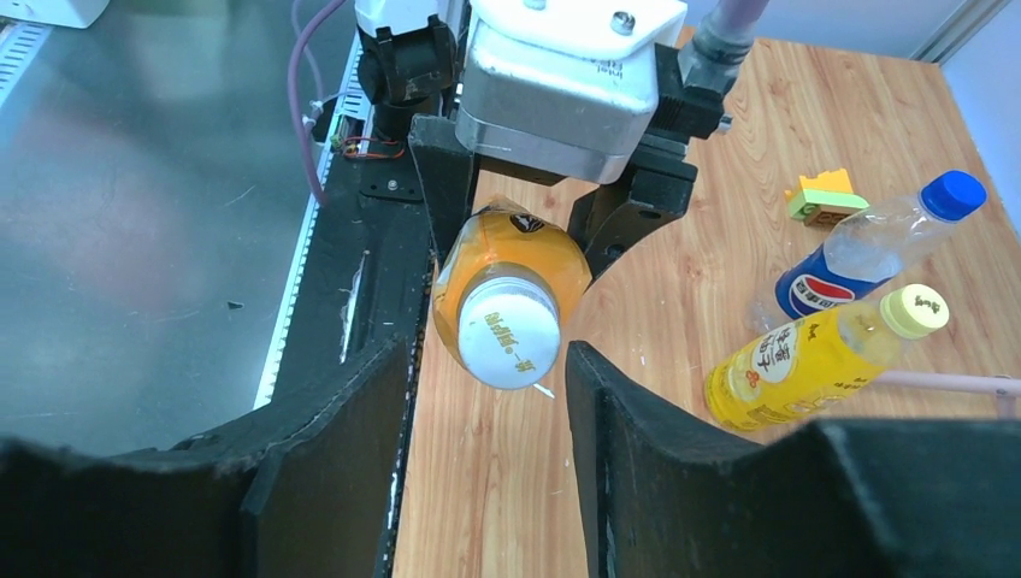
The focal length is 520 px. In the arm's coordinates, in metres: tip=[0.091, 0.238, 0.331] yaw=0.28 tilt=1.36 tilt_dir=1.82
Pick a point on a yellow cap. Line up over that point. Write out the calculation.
Yellow cap: at (913, 307)
Spot straight below the gripper: (484, 348)
Error right in the image ≈ 0.262 m
Error up in the image ≈ 0.075 m
Image right, in the arm's axes = (cos(yaw), sin(yaw)) = (cos(0.28), sin(0.28)) = (0.961, 0.276)
Image up, in the arm's axes = (-sin(yaw), cos(yaw)) = (-0.276, 0.961)
Move = error right · image right + error up · image up = 0.262 · (0.961, 0.276) + 0.075 · (-0.276, 0.961) = (0.231, 0.144) m
Target = tip + move = (0.091, 0.238) + (0.231, 0.144) = (0.322, 0.382) m
Distance to move = √(0.231² + 0.144²) = 0.272 m
Lined up to begin with (within 0.02 m)? 0.272 ≥ 0.02, so no
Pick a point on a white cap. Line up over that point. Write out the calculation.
White cap: at (508, 325)
Spot straight below the gripper: (484, 348)
Error right in the image ≈ 0.007 m
Error up in the image ≈ 0.005 m
Image right, in the arm's axes = (cos(yaw), sin(yaw)) = (cos(0.28), sin(0.28)) = (0.961, 0.276)
Image up, in the arm's axes = (-sin(yaw), cos(yaw)) = (-0.276, 0.961)
Move = error right · image right + error up · image up = 0.007 · (0.961, 0.276) + 0.005 · (-0.276, 0.961) = (0.005, 0.007) m
Target = tip + move = (0.091, 0.238) + (0.005, 0.007) = (0.096, 0.245) m
Distance to move = √(0.005² + 0.007²) = 0.009 m
Lined up to begin with (within 0.02 m)? 0.009 < 0.02, so yes
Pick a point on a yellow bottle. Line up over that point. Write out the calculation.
Yellow bottle: at (802, 367)
Spot straight below the gripper: (484, 348)
Error right in the image ≈ 0.248 m
Error up in the image ≈ 0.065 m, after correcting for the viewing angle (in raw pixels, the point is below the landing spot)
Image right, in the arm's axes = (cos(yaw), sin(yaw)) = (cos(0.28), sin(0.28)) = (0.961, 0.276)
Image up, in the arm's axes = (-sin(yaw), cos(yaw)) = (-0.276, 0.961)
Move = error right · image right + error up · image up = 0.248 · (0.961, 0.276) + 0.065 · (-0.276, 0.961) = (0.220, 0.131) m
Target = tip + move = (0.091, 0.238) + (0.220, 0.131) = (0.311, 0.369) m
Distance to move = √(0.220² + 0.131²) = 0.256 m
Lined up to begin with (within 0.02 m)? 0.256 ≥ 0.02, so no
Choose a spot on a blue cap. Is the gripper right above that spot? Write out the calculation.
Blue cap: at (955, 193)
Spot straight below the gripper: (484, 348)
Error right in the image ≈ 0.313 m
Error up in the image ≈ 0.154 m
Image right, in the arm's axes = (cos(yaw), sin(yaw)) = (cos(0.28), sin(0.28)) = (0.961, 0.276)
Image up, in the arm's axes = (-sin(yaw), cos(yaw)) = (-0.276, 0.961)
Move = error right · image right + error up · image up = 0.313 · (0.961, 0.276) + 0.154 · (-0.276, 0.961) = (0.258, 0.234) m
Target = tip + move = (0.091, 0.238) + (0.258, 0.234) = (0.349, 0.472) m
Distance to move = √(0.258² + 0.234²) = 0.348 m
Lined up (within 0.02 m)? 0.348 ≥ 0.02, so no
